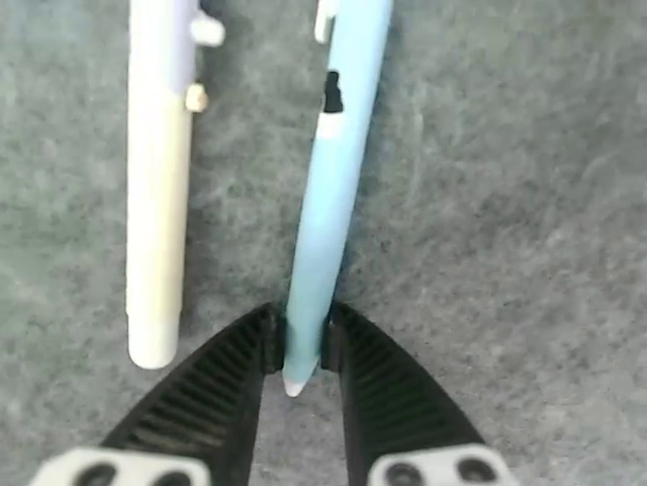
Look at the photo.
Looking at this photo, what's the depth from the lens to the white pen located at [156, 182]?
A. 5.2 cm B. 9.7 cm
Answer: B. 9.7 cm
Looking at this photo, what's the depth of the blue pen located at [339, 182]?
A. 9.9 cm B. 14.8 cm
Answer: A. 9.9 cm
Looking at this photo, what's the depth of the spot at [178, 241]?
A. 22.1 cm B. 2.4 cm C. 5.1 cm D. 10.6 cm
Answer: D. 10.6 cm
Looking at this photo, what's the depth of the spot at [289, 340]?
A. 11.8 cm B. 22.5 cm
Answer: A. 11.8 cm
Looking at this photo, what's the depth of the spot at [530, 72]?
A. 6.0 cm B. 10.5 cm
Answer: B. 10.5 cm
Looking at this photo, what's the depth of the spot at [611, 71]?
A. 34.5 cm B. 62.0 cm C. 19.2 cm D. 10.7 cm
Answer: D. 10.7 cm
